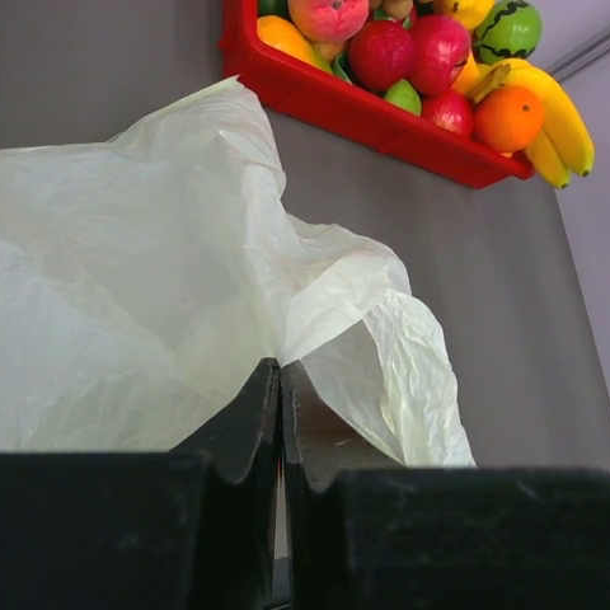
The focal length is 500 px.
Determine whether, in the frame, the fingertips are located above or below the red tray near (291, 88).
below
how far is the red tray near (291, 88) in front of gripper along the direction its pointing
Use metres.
0.390 m
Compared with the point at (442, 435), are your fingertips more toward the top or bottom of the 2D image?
top
